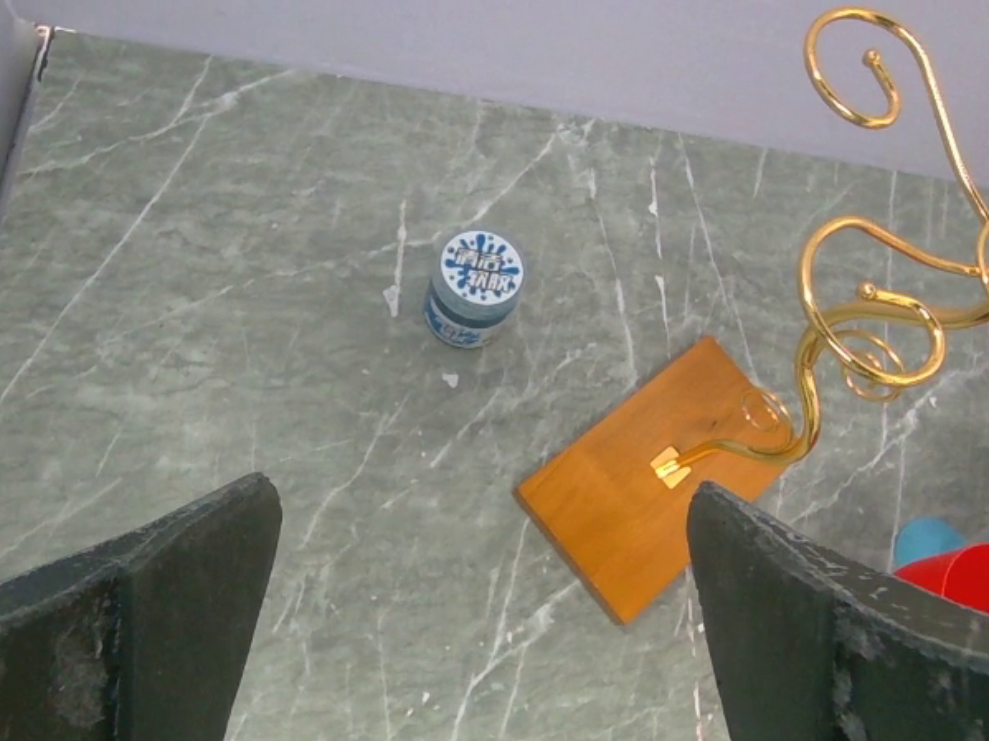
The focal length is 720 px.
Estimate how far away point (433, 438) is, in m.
0.517
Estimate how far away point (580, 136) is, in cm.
64.1
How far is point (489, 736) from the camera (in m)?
0.459
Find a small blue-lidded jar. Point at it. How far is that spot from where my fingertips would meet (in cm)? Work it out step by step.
Where the fingertips would meet: pixel (480, 484), depth ≈ 14.9 cm
Small blue-lidded jar: pixel (474, 284), depth ≈ 48.7 cm
Forward = object depth - fingertip depth = 48.7 - 14.9 = 33.8 cm
Right of the fingertips ≈ -1.8 cm
Down from the fingertips ≈ -9.7 cm
Distance = sqrt(forward^2 + right^2 + down^2) = sqrt(33.8^2 + (-1.8)^2 + (-9.7)^2) = 35.2 cm
